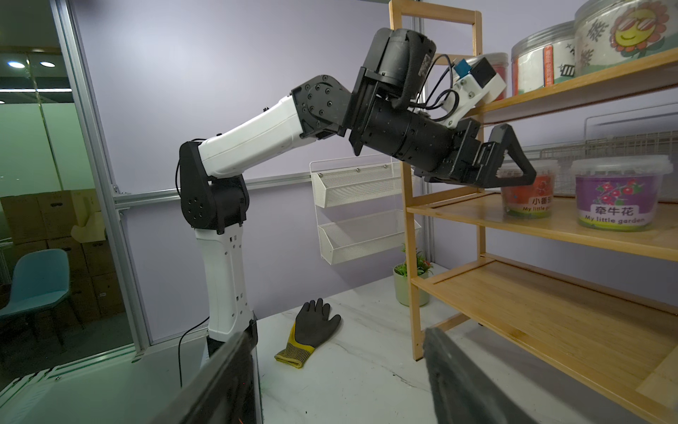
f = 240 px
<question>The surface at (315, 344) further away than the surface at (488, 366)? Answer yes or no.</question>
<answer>yes</answer>
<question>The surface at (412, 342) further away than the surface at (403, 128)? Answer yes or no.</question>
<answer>yes</answer>
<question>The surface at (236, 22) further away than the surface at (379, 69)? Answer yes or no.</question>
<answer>yes</answer>
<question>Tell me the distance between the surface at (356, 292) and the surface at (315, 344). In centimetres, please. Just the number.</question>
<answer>26.5</answer>
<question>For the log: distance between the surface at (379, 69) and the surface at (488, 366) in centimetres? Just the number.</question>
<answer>56.3</answer>
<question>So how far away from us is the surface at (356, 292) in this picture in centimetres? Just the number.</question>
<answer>82.3</answer>
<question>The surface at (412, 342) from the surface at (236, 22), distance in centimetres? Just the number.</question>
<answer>90.9</answer>
